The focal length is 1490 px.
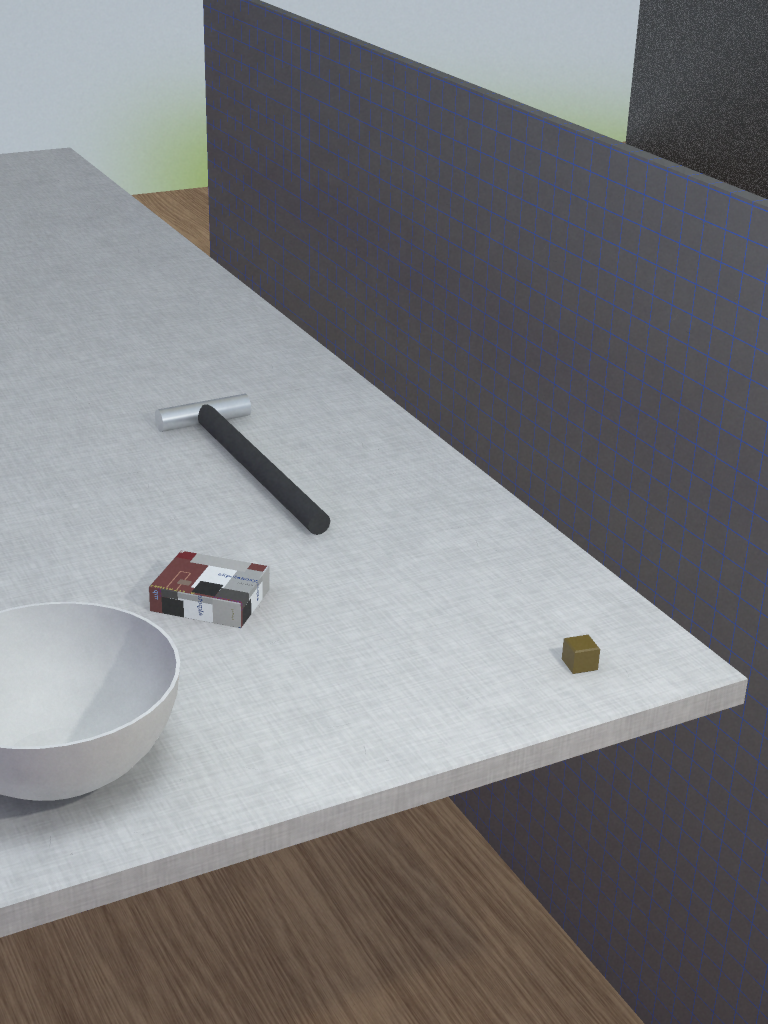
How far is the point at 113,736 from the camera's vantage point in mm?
1060

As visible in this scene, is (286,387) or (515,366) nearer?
(286,387)

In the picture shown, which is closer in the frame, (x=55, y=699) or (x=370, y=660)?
(x=55, y=699)

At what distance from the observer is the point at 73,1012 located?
2118 mm

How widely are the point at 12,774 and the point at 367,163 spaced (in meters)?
1.537

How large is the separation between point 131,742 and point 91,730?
0.131 meters

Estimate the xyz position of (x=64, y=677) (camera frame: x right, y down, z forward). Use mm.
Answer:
(-262, 136, 1220)

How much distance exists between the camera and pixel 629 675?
1298mm

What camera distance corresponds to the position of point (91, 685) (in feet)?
3.996

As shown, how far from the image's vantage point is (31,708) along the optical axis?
120.7 centimetres

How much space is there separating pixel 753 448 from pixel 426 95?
81.4cm

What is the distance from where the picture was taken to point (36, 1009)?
2121 millimetres

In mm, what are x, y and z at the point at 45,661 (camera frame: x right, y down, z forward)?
(-278, 123, 1219)

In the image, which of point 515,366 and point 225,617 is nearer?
point 225,617

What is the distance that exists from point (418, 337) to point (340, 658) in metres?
1.110

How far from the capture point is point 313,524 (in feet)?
4.915

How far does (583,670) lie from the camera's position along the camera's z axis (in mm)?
1297
